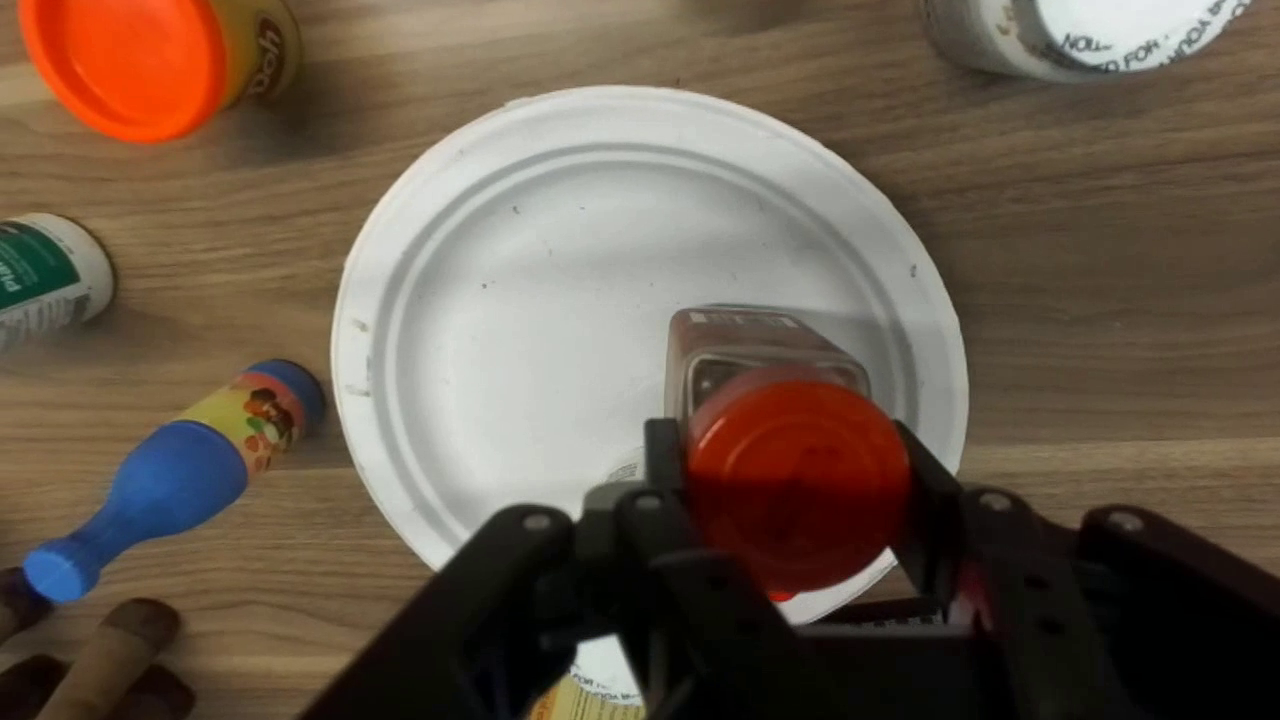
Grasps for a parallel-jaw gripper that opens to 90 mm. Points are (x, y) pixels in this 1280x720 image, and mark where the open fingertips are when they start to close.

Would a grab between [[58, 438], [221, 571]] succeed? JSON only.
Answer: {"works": true}

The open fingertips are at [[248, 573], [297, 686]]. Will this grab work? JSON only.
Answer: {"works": false, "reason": "misses"}

